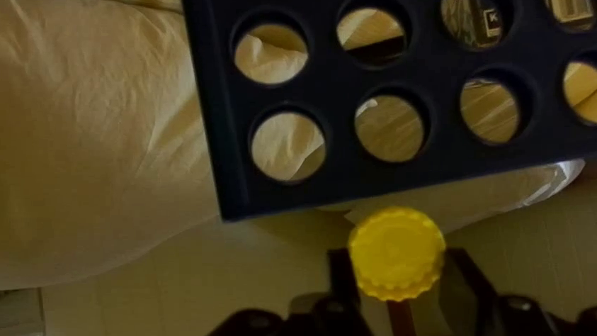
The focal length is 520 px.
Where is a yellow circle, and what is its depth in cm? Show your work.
Location: (396, 242)
Endpoints: (386, 208), (411, 298)
Span in the image = sqrt((411 - 386)^2 + (298 - 208)^2) = 93 px
Actual span ≈ 2.9 cm
Depth = focal length * actual span / span in the image = 520 * 2.9 / 93 = 16.2 cm
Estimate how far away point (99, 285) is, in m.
1.307
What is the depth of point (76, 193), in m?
0.435
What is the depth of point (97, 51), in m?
0.398
